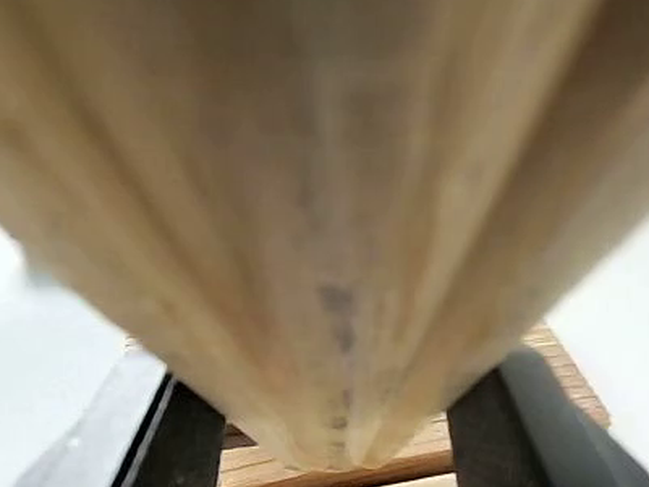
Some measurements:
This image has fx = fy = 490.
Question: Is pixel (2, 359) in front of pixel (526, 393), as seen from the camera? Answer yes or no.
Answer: No.

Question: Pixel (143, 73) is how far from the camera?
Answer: Somewhere near 4.1 centimetres.

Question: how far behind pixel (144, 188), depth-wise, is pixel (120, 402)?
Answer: About 2.0 centimetres.

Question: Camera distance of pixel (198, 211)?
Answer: The depth is 5.0 centimetres.

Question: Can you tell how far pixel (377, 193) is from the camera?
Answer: That's 4.8 centimetres.

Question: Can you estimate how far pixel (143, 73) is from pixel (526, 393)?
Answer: Roughly 6.0 centimetres.

